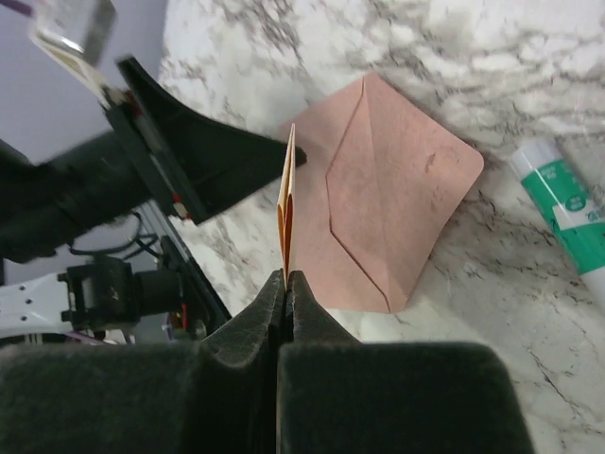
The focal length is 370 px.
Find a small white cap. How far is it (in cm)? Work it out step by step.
Position in the image: (539, 151)
Edges: (525, 141), (539, 167)
Size in pixels = √((539 - 525)² + (167 - 141)²) = 30 px
True size ≈ 1.4 cm
Distance from the camera = focal length · true size / size in pixels = 370 · 1.4 / 30 = 17.3 cm
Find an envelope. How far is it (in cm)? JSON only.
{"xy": [385, 177], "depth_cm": 24.8}
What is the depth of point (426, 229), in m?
0.226
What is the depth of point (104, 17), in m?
0.232
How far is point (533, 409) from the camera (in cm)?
18.4
